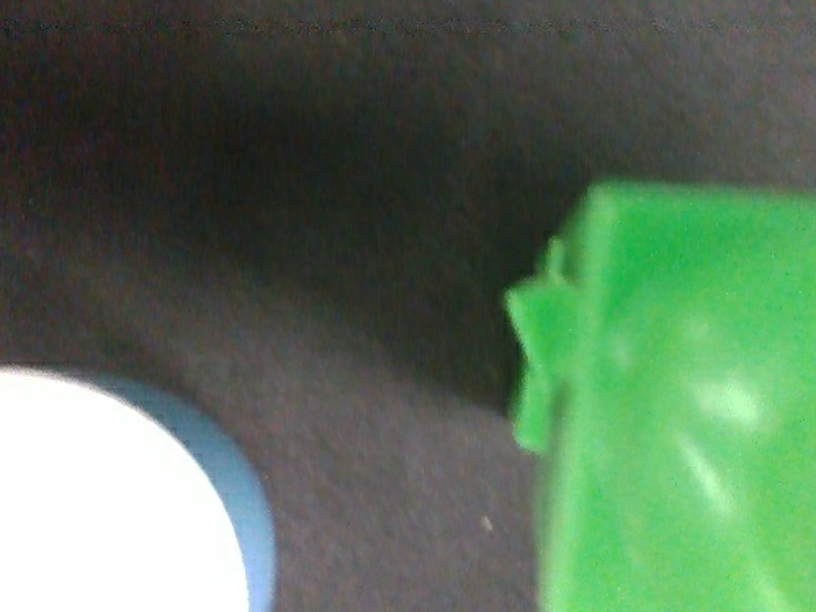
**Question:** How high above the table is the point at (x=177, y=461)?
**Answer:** about 5.4 cm

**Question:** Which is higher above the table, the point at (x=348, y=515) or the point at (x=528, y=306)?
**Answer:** the point at (x=528, y=306)

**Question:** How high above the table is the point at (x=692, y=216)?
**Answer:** about 11.0 cm

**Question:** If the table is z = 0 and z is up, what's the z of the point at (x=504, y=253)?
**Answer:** about 0.0 cm

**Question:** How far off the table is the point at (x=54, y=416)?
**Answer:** about 5.5 cm

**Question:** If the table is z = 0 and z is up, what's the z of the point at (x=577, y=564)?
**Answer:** about 10.9 cm

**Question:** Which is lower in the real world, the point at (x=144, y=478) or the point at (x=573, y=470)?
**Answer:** the point at (x=144, y=478)

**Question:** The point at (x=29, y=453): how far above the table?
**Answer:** about 5.6 cm

